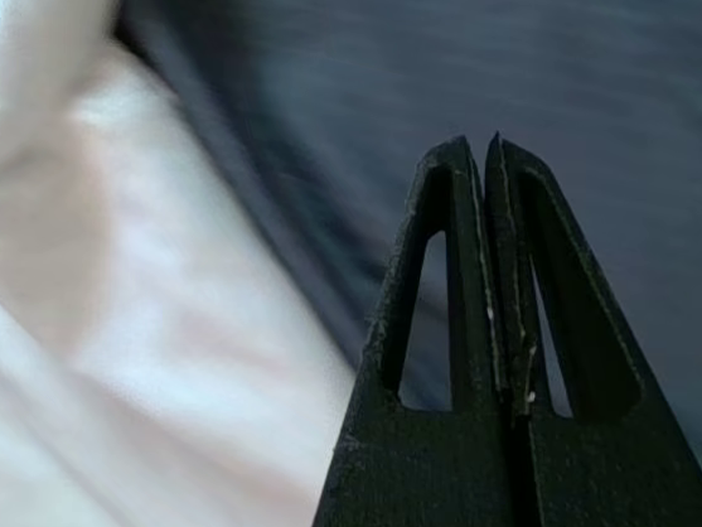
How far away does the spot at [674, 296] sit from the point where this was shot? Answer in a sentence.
In camera coordinates, the spot at [674, 296] has a depth of 196 millimetres.
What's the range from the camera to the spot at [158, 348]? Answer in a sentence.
In this image, the depth of the spot at [158, 348] is roughly 235 millimetres.
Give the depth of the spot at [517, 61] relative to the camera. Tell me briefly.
The depth at the spot at [517, 61] is 204 millimetres.
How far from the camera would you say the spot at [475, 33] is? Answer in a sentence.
The range from the camera to the spot at [475, 33] is 208 millimetres.
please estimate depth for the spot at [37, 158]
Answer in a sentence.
The estimated depth of the spot at [37, 158] from the camera is 240 millimetres.
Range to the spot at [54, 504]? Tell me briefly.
The depth of the spot at [54, 504] is 274 millimetres.
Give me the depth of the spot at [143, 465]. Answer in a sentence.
Seen from the camera, the spot at [143, 465] lies at a depth of 259 millimetres.
